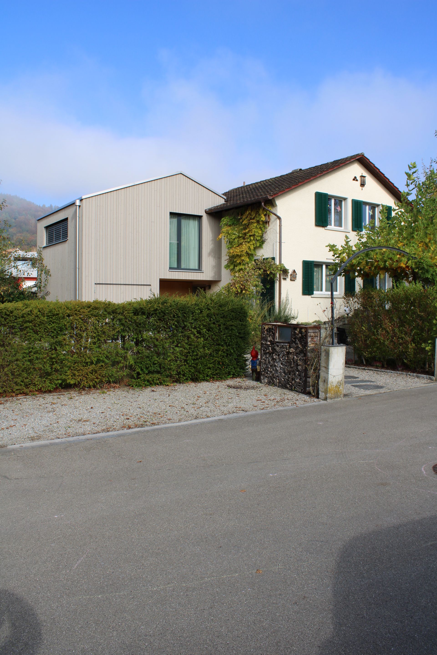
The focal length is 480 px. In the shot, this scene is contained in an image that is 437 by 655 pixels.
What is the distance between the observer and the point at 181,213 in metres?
19.5

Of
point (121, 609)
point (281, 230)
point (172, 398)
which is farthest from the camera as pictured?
point (281, 230)

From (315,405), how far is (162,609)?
271 inches

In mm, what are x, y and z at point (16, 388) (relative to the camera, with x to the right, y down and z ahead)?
(-3916, 1188, 9273)

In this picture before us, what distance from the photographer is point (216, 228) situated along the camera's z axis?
20531mm

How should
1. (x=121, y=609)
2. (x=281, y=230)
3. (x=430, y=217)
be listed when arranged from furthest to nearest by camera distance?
(x=281, y=230)
(x=430, y=217)
(x=121, y=609)

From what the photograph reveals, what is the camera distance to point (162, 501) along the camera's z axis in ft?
15.3

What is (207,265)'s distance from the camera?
2033 cm

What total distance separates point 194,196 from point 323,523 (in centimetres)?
1732

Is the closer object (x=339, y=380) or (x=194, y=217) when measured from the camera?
(x=339, y=380)

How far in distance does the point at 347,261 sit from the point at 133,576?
31.9 feet

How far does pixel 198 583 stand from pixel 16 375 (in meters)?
7.18

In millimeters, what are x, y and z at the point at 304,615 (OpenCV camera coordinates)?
(516, 1724, 2859)

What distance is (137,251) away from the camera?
18234 mm

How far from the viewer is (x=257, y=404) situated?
9.40 m

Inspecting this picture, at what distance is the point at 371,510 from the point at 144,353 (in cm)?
682

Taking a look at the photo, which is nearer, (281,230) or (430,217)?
(430,217)

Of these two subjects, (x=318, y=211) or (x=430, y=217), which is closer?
(x=430, y=217)

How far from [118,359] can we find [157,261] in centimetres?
915

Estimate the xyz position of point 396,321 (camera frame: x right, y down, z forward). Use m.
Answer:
(5.00, -0.16, 13.48)

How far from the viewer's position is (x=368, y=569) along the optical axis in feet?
11.1

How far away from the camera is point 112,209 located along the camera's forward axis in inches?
693

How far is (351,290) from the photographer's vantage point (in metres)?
20.3
